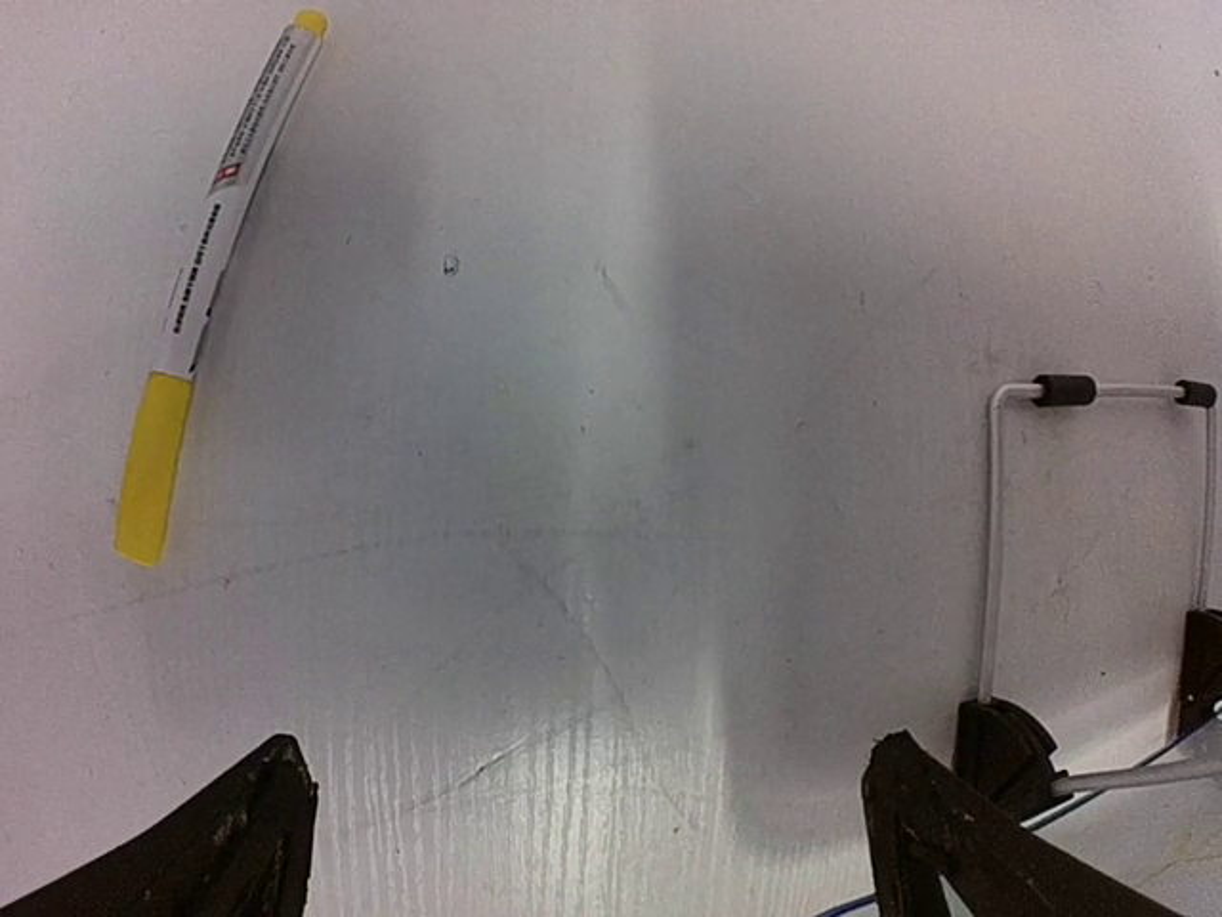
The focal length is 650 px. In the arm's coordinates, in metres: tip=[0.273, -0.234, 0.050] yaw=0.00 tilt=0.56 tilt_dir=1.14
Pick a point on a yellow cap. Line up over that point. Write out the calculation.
Yellow cap: at (142, 524)
Going straight down, the gripper lands at: (539, 680)
Gap right in the picture ≈ -0.093 m
Gap up in the picture ≈ 0.036 m
Picture right, in the arm's axes = (cos(yaw), sin(yaw)) = (cos(0.00), sin(0.00)) = (1.000, 0.000)
Picture up, in the arm's axes = (-sin(yaw), cos(yaw)) = (0.000, 1.000)
Move = gap right × picture right + gap up × picture up = -0.093 × (1.000, 0.000) + 0.036 × (0.000, 1.000) = (-0.093, 0.036) m
New position = tip + move = (0.273, -0.234) + (-0.093, 0.036) = (0.180, -0.198) m
Length of the move = √((-0.093)² + 0.036²) = 0.100 m
Lined up before the move (within 0.02 m)? 0.100 ≥ 0.02, so no
